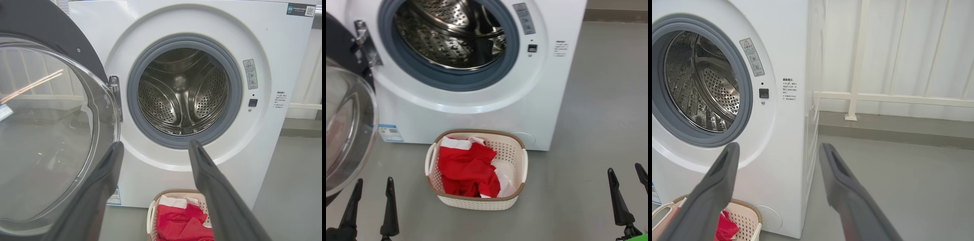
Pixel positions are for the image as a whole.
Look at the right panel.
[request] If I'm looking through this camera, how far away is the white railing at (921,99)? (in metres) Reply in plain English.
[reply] The depth at the white railing at (921,99) is 1.349 m.
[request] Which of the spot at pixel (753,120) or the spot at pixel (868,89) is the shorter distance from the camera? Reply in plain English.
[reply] Looking at the spot at pixel (753,120) and the spot at pixel (868,89), the camera sits closer to the spot at pixel (753,120).
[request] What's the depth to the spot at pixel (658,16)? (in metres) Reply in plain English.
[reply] The spot at pixel (658,16) sits 0.417 m from the camera.
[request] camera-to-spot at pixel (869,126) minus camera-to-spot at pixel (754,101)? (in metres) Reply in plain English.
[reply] The extra depth of the spot at pixel (869,126) over the spot at pixel (754,101) is 0.845 m.
